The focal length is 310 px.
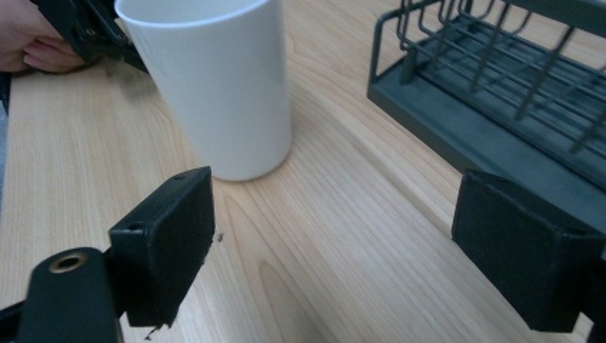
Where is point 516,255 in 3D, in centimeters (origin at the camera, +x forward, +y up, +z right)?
(7.1, -1.9, 5.0)

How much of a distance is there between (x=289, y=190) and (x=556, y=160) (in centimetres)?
14.8

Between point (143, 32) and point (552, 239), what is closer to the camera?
point (552, 239)

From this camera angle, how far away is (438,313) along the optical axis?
140mm

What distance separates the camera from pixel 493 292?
14.4 centimetres

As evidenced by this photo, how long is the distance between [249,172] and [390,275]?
0.316ft

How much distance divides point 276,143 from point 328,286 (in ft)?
0.275

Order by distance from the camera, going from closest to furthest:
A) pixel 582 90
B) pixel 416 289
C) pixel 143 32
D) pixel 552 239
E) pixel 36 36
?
pixel 552 239 → pixel 143 32 → pixel 416 289 → pixel 582 90 → pixel 36 36

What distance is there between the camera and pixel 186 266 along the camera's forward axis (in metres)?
0.077

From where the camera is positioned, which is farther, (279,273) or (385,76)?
(385,76)

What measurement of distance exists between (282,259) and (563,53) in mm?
295

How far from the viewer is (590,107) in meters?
0.177

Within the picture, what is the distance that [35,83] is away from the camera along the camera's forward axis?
287 mm

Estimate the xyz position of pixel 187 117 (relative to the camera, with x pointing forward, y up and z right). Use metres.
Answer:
(0.156, 0.027, -0.057)

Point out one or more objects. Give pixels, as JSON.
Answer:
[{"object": "dark wire basket", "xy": [500, 86]}]

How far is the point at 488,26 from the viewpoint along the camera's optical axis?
21.2cm

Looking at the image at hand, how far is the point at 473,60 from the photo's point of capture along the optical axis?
215 millimetres

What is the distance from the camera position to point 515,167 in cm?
16.9
